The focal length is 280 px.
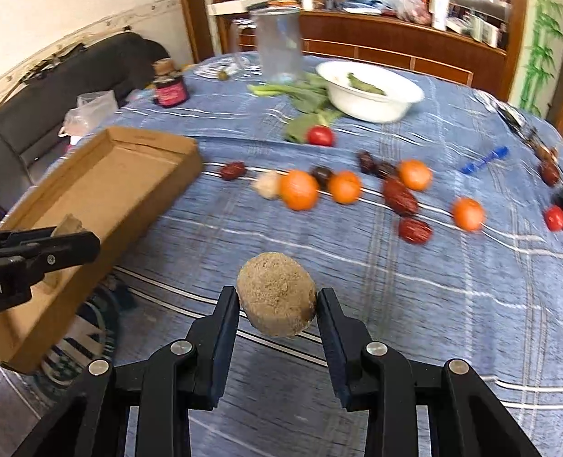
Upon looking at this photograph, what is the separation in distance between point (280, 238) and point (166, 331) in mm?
122

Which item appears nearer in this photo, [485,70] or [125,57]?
[485,70]

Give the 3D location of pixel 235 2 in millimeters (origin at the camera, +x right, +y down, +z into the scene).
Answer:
(-185, -924, 861)

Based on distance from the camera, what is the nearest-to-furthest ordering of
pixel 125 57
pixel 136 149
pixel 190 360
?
pixel 190 360
pixel 136 149
pixel 125 57

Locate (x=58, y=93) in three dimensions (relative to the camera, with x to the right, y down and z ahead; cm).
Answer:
(-92.6, -55.6, 78.5)

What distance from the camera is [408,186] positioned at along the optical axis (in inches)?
10.40

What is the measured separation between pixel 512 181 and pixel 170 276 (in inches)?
16.12

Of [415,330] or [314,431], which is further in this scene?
[415,330]

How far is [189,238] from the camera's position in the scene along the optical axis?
0.25 meters

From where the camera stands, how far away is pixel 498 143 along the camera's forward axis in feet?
1.06

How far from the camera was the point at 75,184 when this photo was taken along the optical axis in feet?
1.06

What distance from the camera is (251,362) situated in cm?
17.4

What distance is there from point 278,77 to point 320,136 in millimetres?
200

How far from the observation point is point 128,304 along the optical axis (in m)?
0.20

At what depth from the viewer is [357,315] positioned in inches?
7.50

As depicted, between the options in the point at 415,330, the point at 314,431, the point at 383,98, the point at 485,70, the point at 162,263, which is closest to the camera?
the point at 314,431

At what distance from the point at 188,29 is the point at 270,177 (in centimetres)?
147.2

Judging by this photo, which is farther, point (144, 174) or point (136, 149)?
point (136, 149)

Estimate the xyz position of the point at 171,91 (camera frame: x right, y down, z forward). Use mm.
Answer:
(-196, -243, 428)

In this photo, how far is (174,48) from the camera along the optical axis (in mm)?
1311

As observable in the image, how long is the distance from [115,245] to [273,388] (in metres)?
0.18

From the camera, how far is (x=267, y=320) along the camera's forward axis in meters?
0.10

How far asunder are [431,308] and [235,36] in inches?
18.63
